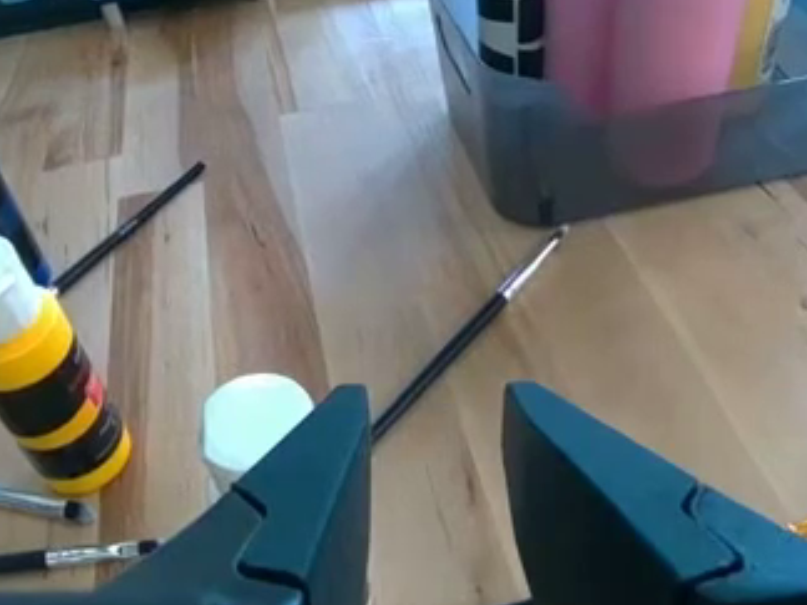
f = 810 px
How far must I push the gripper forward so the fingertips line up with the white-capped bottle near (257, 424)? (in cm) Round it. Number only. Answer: 6
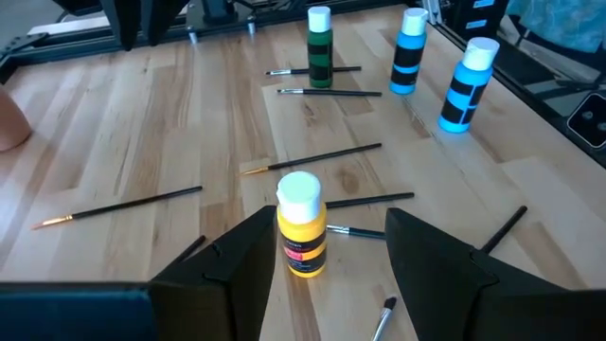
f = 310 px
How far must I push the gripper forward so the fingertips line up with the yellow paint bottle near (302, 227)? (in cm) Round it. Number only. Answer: 7
